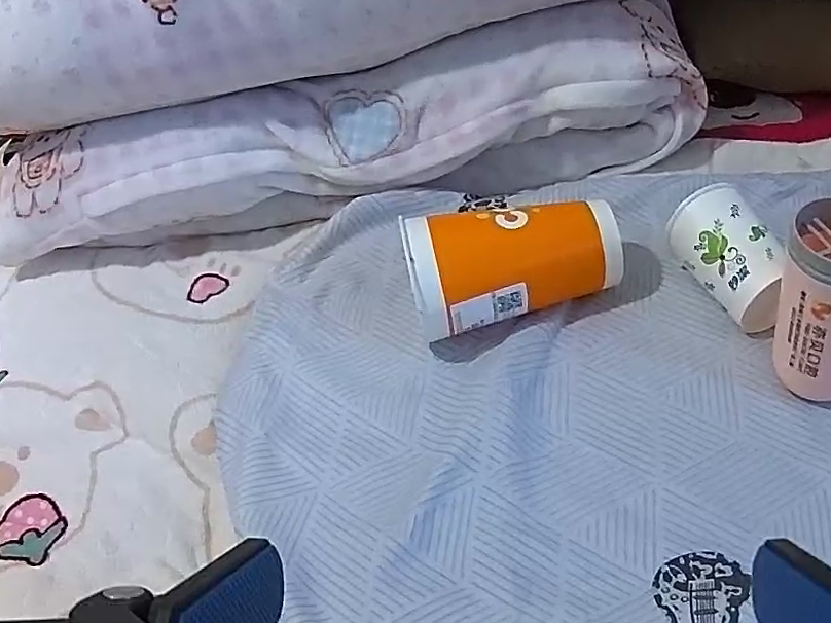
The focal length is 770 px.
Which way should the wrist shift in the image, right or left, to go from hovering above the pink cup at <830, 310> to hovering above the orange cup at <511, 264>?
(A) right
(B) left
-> (B)
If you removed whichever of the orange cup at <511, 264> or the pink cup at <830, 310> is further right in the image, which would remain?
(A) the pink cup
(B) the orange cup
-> (B)
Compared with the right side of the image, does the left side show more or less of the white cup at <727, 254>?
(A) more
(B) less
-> (B)
